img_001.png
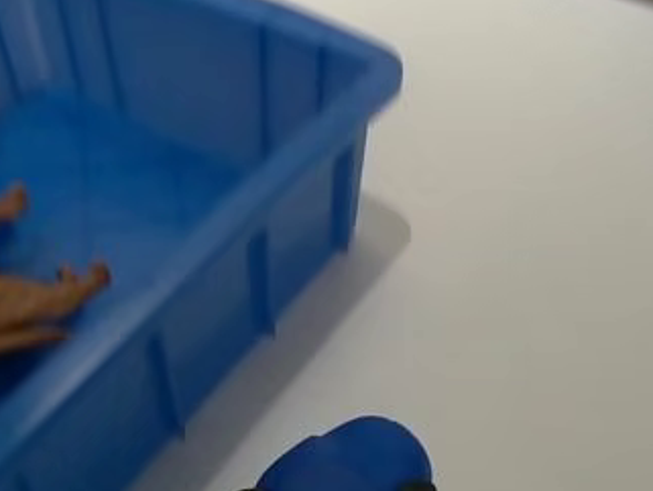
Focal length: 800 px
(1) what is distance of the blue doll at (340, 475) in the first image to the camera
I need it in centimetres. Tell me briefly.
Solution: It's 16.2 centimeters away.
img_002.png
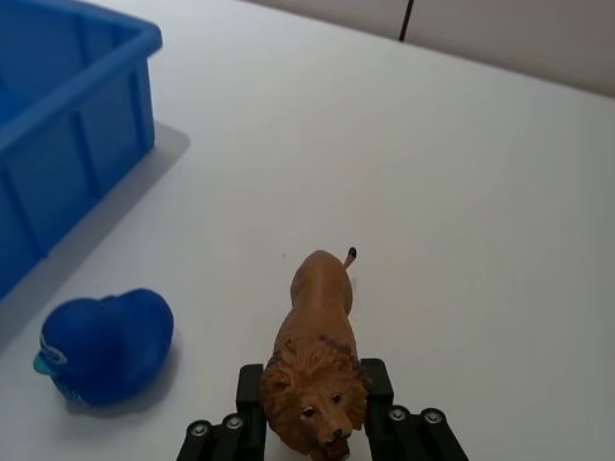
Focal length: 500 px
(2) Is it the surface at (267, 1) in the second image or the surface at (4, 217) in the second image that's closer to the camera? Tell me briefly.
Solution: The surface at (4, 217) in the second image is nearer the lens.
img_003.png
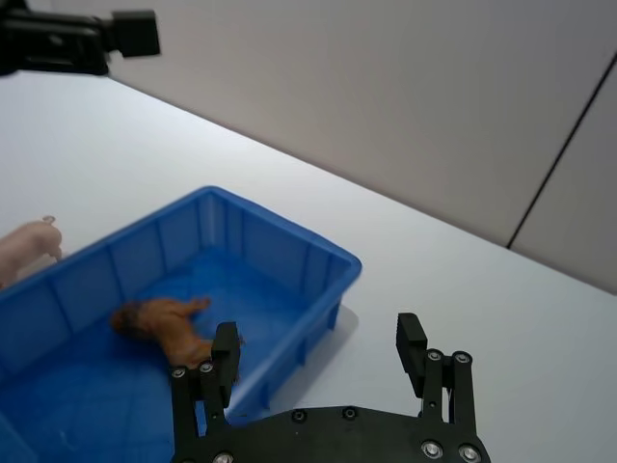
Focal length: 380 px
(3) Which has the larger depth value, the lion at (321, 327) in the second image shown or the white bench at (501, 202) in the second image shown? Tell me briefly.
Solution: That's the white bench.
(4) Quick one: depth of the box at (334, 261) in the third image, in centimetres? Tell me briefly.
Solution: It's about 32.1 centimeters away.
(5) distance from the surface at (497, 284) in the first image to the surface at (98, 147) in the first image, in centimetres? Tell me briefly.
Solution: It comes to 16.7 centimeters.
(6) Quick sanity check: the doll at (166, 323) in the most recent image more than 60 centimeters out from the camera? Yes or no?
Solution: No.
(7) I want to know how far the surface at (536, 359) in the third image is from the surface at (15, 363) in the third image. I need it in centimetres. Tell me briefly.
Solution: That's roughly 42.2 centimeters.
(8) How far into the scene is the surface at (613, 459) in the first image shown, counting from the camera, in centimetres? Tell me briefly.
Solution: The surface at (613, 459) in the first image shown sits about 23.9 centimeters away.
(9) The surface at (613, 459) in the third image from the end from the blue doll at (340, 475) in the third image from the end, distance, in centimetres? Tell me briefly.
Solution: About 11.5 centimeters.
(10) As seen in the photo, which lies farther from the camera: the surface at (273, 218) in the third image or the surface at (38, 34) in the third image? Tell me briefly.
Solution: The surface at (273, 218) in the third image sits farther back.
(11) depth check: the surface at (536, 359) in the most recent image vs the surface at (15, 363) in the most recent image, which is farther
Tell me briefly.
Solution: The surface at (536, 359) in the most recent image, I'd say.
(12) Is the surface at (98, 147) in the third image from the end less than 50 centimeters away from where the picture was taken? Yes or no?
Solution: Yes.
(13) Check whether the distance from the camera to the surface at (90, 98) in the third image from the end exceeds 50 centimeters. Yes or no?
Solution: No.
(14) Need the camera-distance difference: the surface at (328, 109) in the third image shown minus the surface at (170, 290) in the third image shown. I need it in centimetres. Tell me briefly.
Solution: Estimated 18.3 centimeters.
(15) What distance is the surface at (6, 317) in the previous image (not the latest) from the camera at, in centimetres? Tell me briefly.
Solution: About 21.7 centimeters.
